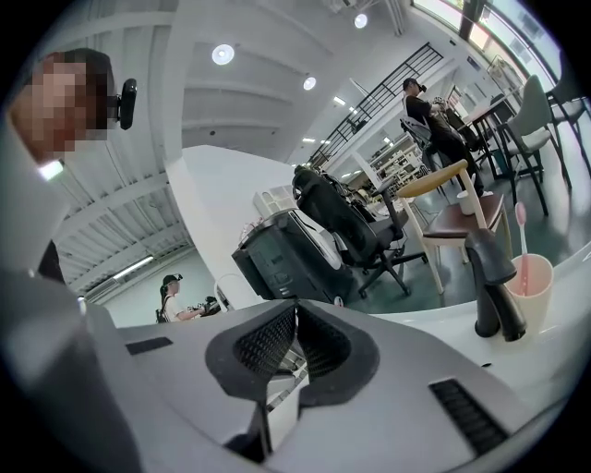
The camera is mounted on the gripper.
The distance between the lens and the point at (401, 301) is 0.8 m.
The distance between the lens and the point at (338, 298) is 1.1 m.
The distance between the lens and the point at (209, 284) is 3.5 m.
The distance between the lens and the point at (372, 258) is 0.9 m.
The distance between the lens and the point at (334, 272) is 1.3 m.
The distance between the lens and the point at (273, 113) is 4.9 m.
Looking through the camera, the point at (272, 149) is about 6.5 m away.
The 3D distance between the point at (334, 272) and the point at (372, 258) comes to 0.5 m.
